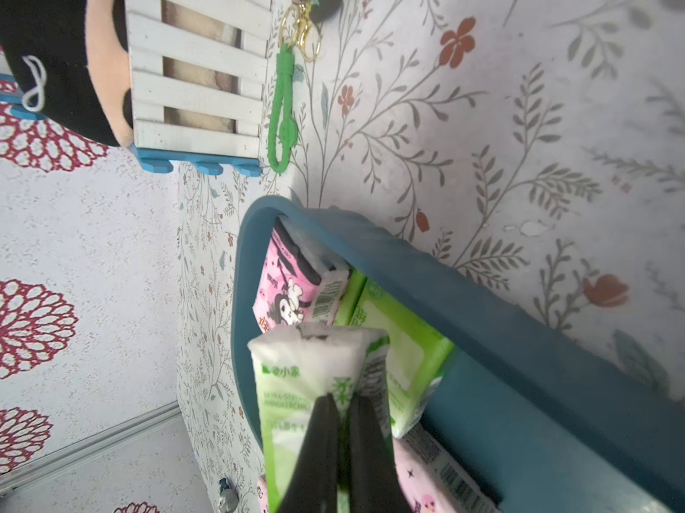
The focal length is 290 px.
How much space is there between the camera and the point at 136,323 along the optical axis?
649 mm

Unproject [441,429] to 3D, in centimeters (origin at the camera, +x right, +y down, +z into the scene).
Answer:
(5.5, 9.0, 16.2)

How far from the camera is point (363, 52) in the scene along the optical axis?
0.17 meters

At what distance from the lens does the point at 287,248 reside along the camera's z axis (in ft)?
0.51

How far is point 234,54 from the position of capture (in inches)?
9.12

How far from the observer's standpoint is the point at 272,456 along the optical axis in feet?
0.33

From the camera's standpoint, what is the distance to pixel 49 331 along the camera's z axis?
0.55 m

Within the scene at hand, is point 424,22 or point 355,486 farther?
point 424,22

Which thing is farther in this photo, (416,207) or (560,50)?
(416,207)

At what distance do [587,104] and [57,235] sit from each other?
69.4 centimetres

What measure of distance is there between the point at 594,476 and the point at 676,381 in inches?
1.82

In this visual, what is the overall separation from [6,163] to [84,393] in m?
0.48

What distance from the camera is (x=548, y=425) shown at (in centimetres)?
12.2

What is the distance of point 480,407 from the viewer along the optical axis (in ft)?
0.47

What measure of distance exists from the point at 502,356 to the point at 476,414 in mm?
91

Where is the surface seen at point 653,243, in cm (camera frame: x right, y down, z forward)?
(10.2, -0.4, 9.4)
